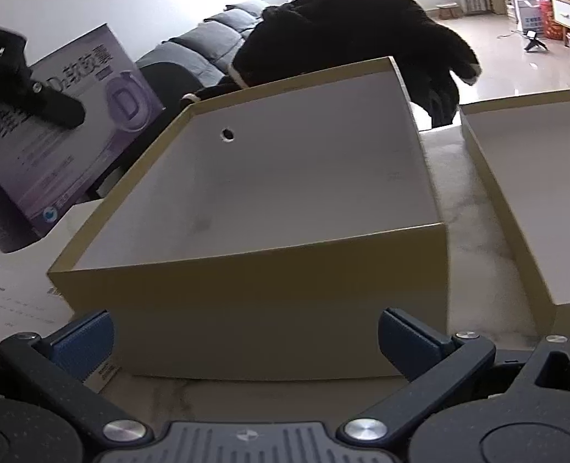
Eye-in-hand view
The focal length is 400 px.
**Question:** What is the true 3D distance from point (264, 191) to point (245, 6)?
**Answer:** The distance is about 2.89 m.

**Question:** distance from camera to point (210, 54)?
**Answer:** Depth: 1.84 m.

**Question:** Given point (237, 199) and point (245, 6), return the one farther from the camera.
**Answer:** Farther: point (245, 6)

**Question:** Which object, point (508, 1) or point (264, 191), has more distance to the camera?
**Answer:** Point (508, 1) is more distant.

**Question:** Point (539, 12) nearer to the lens than point (377, 166)?
**Answer:** no

